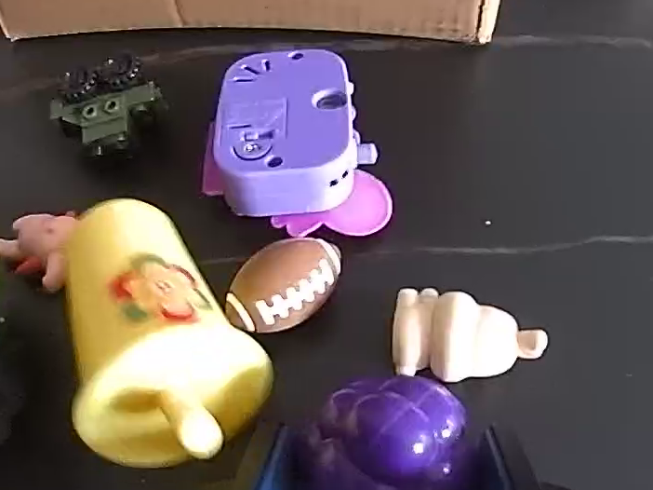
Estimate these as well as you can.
**If this photo were mirrored side-to-side, on which side of centre would the yellow cup be: left or right?
A. left
B. right**
B

**If this picture were projected onto a translucent screen, which side would the green car be on for someone watching from behind it: right or left?
A. left
B. right**
B

**Suppose a caption reads 'the cream toy at pixel [457, 334] appears on the right side of the football'. Is the caption in error?
A. no
B. yes**
A

**In a left-right flipped copy of this picture, which side would the yellow cup be on relative to the football, left or right?
A. left
B. right**
B

**With fake shallow focus locked on the nearest part of the scene, which of the purple grape at pixel [387, 469] or the purple toy at pixel [285, 129] would look softer?
A. the purple toy
B. the purple grape**
A

**Which piece, left or right, would the cream toy at pixel [457, 334] land in if the picture were sliced top to bottom at a point between the purple toy at pixel [285, 129] and the cream toy at pixel [457, 334]?
A. right
B. left**
A

